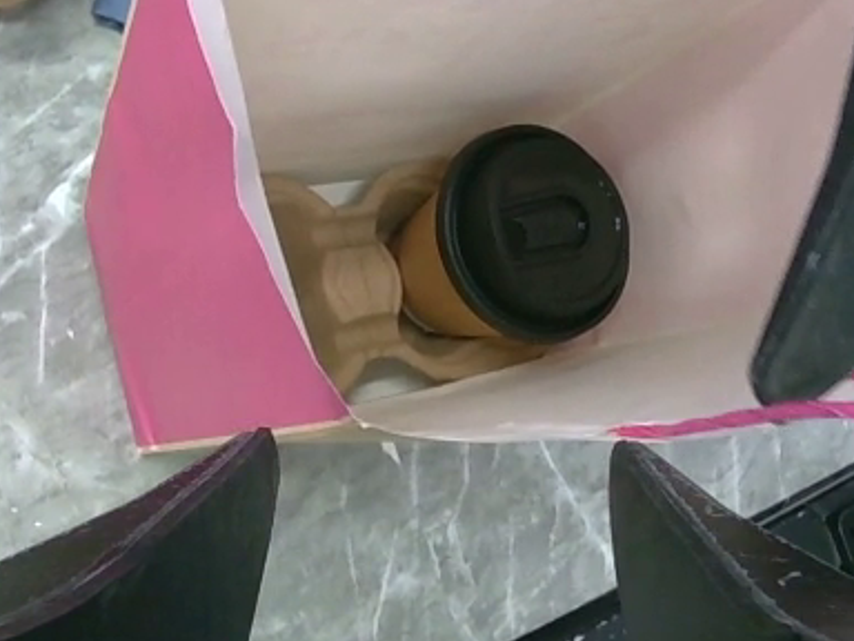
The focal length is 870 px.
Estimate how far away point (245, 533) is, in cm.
13.1
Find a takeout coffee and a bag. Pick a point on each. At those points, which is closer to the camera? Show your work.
Takeout coffee: pixel (514, 252), depth ≈ 34.0 cm
Bag: pixel (361, 1), depth ≈ 25.5 cm
Compare the depths: 25.5 < 34.0
Closer: bag
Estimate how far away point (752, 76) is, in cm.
31.5
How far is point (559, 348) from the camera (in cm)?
40.6
